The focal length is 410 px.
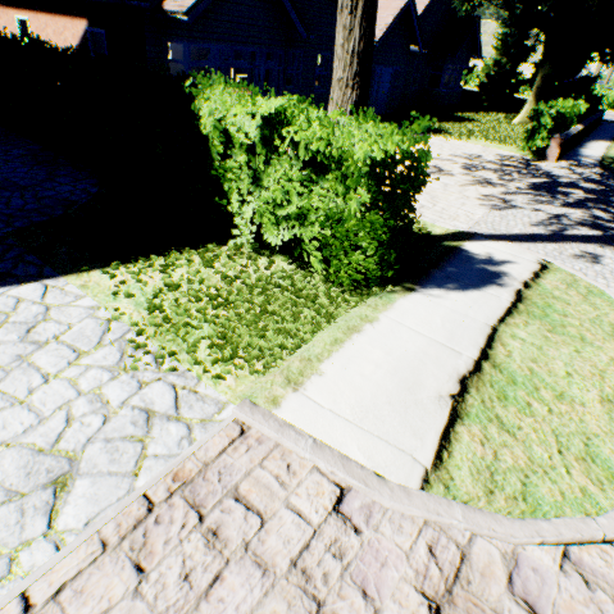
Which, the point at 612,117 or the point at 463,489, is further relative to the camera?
the point at 612,117

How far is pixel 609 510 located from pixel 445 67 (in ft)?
91.9

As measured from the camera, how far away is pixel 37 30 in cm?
1430

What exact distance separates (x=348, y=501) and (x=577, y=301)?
4813 millimetres

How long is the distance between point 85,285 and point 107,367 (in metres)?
1.65

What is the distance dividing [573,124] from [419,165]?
18.1 meters

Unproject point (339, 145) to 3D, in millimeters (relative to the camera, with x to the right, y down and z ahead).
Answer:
(379, -1877, 4559)

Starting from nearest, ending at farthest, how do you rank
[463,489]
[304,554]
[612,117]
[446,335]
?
[304,554]
[463,489]
[446,335]
[612,117]

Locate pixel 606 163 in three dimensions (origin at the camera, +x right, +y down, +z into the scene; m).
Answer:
(11.69, -5.61, 15.03)

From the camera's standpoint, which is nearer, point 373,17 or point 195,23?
point 373,17

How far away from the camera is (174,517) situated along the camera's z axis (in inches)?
121

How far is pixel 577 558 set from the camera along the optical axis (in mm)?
3029

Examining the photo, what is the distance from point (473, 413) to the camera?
3.97 m

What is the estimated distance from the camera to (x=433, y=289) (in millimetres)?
5839

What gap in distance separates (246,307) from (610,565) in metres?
4.04

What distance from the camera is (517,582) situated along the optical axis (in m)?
2.85

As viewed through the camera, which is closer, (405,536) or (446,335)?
(405,536)

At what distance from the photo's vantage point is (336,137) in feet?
14.9

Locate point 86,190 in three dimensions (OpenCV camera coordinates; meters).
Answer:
(-4.24, -2.29, 7.91)

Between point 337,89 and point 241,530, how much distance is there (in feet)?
17.5

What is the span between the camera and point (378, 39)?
16.6 metres

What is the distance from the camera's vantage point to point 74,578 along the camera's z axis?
8.97 feet

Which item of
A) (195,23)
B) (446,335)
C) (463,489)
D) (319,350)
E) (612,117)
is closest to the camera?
(463,489)
